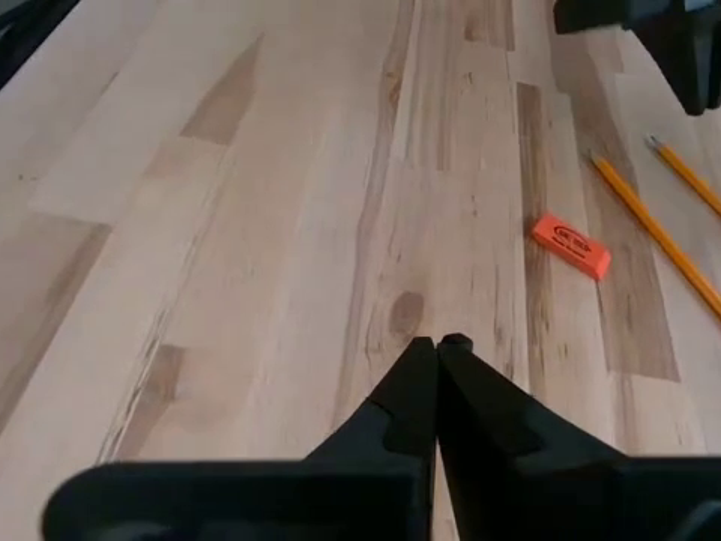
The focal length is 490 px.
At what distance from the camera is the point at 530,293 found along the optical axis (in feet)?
0.86

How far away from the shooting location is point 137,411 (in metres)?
0.21

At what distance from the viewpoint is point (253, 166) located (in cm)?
28.7

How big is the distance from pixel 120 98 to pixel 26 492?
0.713 feet

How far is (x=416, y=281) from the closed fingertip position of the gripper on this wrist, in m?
0.15

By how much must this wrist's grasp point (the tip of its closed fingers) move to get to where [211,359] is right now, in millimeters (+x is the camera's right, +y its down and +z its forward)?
(-85, 21, 115)

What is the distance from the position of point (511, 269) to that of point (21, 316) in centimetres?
23.9

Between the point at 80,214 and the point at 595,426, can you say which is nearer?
the point at 595,426

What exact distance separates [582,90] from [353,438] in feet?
1.28

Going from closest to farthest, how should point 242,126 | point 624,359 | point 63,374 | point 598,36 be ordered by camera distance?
point 63,374
point 624,359
point 242,126
point 598,36

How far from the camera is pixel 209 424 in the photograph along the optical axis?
208 millimetres

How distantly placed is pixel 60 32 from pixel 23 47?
2.5cm

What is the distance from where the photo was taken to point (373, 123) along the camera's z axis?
12.57 inches

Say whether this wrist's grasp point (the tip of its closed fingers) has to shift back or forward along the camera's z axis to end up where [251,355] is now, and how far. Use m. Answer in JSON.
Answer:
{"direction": "forward", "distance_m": 0.118}

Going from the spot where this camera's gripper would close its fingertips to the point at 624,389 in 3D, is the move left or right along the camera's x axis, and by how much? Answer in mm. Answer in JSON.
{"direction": "right", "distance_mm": 116}

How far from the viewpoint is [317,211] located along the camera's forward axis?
0.902 ft

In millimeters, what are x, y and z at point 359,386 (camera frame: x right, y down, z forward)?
(0, 53, 224)

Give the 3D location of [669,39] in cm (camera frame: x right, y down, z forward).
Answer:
(20.1, -15.0, 30.2)

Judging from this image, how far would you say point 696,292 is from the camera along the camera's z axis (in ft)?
0.92

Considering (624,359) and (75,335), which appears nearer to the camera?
(75,335)

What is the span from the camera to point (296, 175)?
0.29 meters

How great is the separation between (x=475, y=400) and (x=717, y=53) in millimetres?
353

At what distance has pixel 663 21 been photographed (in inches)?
11.62

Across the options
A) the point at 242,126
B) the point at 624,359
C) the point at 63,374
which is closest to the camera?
the point at 63,374

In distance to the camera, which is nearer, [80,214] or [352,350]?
[352,350]

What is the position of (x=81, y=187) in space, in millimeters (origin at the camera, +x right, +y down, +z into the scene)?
(-144, -43, 263)

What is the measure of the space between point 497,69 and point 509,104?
0.130 feet
